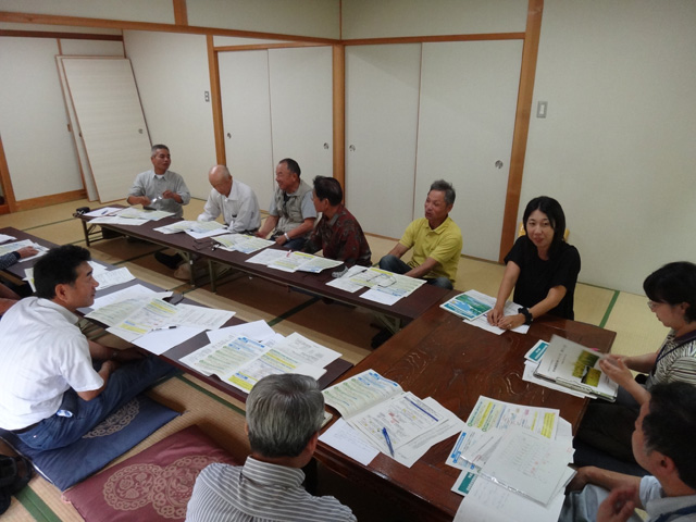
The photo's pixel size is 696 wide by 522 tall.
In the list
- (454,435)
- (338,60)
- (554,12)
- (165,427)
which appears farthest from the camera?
(338,60)

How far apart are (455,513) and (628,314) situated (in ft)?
9.39

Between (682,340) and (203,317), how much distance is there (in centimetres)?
195

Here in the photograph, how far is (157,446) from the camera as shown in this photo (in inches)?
80.6

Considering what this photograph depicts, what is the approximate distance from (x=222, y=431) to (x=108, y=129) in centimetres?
572

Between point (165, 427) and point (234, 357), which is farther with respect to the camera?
point (165, 427)

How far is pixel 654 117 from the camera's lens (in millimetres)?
3373

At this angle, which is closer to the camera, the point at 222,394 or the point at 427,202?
the point at 222,394

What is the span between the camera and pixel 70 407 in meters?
2.01

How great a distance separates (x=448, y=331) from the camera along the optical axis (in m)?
2.07

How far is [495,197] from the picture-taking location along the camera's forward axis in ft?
13.9

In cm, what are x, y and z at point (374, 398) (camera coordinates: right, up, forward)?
(9, -47, 159)

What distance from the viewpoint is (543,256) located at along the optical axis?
229cm

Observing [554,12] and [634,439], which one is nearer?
[634,439]

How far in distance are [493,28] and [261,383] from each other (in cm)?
377

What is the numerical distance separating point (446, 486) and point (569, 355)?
2.85 ft

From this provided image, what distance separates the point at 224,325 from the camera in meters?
2.16

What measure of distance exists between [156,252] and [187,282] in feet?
2.20

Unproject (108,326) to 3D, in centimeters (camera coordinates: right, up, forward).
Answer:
(-112, -31, 218)

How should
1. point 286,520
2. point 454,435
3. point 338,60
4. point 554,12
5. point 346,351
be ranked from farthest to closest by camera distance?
point 338,60 > point 554,12 > point 346,351 > point 454,435 > point 286,520

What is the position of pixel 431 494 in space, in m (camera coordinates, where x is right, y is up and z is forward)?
(0.22, -0.62, 1.24)

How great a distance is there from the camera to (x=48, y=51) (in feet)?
19.6

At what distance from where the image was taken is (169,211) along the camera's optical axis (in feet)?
14.7
